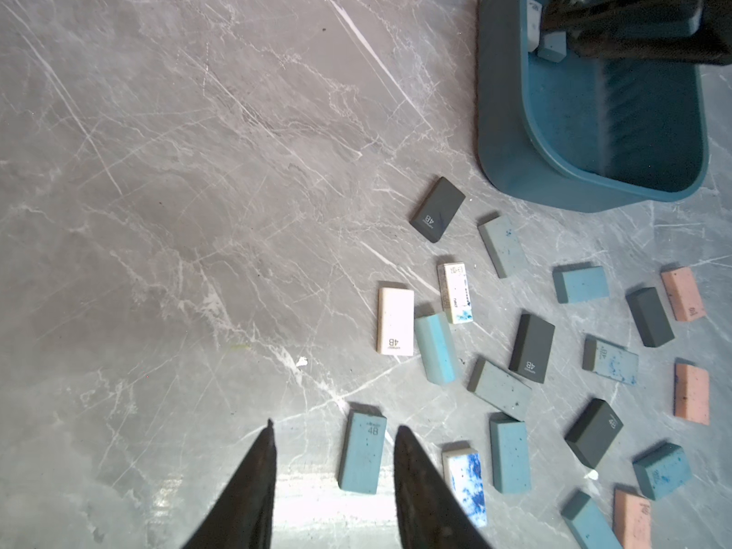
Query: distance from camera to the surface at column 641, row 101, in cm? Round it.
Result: Approximately 29 centimeters.
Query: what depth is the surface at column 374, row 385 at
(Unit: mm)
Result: 220 millimeters.
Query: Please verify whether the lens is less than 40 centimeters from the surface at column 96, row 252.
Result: yes
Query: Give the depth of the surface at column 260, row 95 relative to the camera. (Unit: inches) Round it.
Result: About 9 inches from the camera.
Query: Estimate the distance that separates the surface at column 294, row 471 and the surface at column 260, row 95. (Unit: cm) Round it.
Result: Best guess: 25 centimeters.
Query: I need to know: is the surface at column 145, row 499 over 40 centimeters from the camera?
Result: no
